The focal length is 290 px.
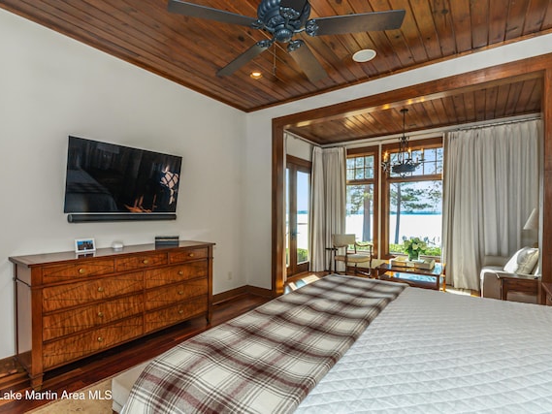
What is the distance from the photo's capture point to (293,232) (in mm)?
5655

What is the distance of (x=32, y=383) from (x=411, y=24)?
398 cm

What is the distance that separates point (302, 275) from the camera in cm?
574

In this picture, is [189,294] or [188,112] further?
[188,112]

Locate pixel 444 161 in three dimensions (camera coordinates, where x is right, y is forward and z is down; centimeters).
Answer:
(290, 505, -79)

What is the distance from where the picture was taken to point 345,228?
20.2 ft

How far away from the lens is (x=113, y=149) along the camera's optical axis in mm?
2720

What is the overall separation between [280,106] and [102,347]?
355 centimetres

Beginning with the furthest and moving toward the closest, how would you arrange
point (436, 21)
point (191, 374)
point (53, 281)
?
point (436, 21) > point (53, 281) > point (191, 374)

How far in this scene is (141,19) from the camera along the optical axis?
2.33 meters

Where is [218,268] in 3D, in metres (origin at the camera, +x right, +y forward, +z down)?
(-0.81, 4.03, 0.86)

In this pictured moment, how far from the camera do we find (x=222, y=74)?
2.29 metres

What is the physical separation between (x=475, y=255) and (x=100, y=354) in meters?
5.26

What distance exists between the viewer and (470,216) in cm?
477

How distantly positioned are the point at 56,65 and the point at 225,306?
3156 millimetres

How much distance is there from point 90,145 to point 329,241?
4.75 meters

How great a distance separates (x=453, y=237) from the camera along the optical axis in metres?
4.91

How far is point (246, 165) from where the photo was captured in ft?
14.9

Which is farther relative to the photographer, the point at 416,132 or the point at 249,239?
the point at 416,132

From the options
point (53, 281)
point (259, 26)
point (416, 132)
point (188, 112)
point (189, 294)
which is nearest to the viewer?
point (259, 26)

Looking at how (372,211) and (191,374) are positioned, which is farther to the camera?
(372,211)

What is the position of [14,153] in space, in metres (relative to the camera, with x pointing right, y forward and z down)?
(-2.08, 2.23, -0.42)

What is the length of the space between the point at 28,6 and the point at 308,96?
9.56ft
